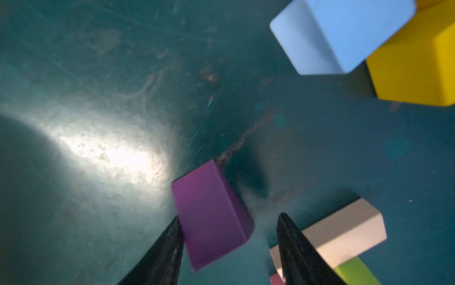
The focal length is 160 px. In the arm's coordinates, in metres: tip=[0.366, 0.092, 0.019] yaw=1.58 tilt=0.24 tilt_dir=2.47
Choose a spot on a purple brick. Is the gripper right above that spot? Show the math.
Purple brick: pixel (215, 220)
Spot straight below the gripper: (226, 217)
Offset right in the picture ≈ -0.008 m
Offset up in the picture ≈ 0.015 m
Picture right, in the arm's axes = (cos(yaw), sin(yaw)) = (cos(1.58), sin(1.58)) = (-0.009, 1.000)
Picture up, in the arm's axes = (-sin(yaw), cos(yaw)) = (-1.000, -0.009)
Move = offset right × picture right + offset up × picture up = -0.008 × (-0.009, 1.000) + 0.015 × (-1.000, -0.009) = (-0.015, -0.008) m
Target = tip + move = (0.366, 0.092) + (-0.015, -0.008) = (0.351, 0.084) m
Distance to move = √((-0.015)² + (-0.008)²) = 0.017 m
Lined up (within 0.02 m)? 0.017 < 0.02, so yes
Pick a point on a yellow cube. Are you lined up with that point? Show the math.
Yellow cube: pixel (411, 65)
Spot straight below the gripper: (226, 217)
Offset right in the picture ≈ 0.080 m
Offset up in the picture ≈ 0.082 m
Picture right, in the arm's axes = (cos(yaw), sin(yaw)) = (cos(1.58), sin(1.58)) = (-0.009, 1.000)
Picture up, in the arm's axes = (-sin(yaw), cos(yaw)) = (-1.000, -0.009)
Move = offset right × picture right + offset up × picture up = 0.080 × (-0.009, 1.000) + 0.082 × (-1.000, -0.009) = (-0.083, 0.079) m
Target = tip + move = (0.366, 0.092) + (-0.083, 0.079) = (0.283, 0.171) m
Distance to move = √((-0.083)² + 0.079²) = 0.115 m
Lined up (within 0.02 m)? 0.115 ≥ 0.02, so no
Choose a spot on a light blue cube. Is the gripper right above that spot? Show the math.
Light blue cube: pixel (327, 34)
Spot straight below the gripper: (226, 217)
Offset right in the picture ≈ 0.029 m
Offset up in the picture ≈ 0.090 m
Picture right, in the arm's axes = (cos(yaw), sin(yaw)) = (cos(1.58), sin(1.58)) = (-0.009, 1.000)
Picture up, in the arm's axes = (-sin(yaw), cos(yaw)) = (-1.000, -0.009)
Move = offset right × picture right + offset up × picture up = 0.029 × (-0.009, 1.000) + 0.090 × (-1.000, -0.009) = (-0.090, 0.028) m
Target = tip + move = (0.366, 0.092) + (-0.090, 0.028) = (0.276, 0.120) m
Distance to move = √((-0.090)² + 0.028²) = 0.094 m
Lined up (within 0.02 m)? 0.094 ≥ 0.02, so no
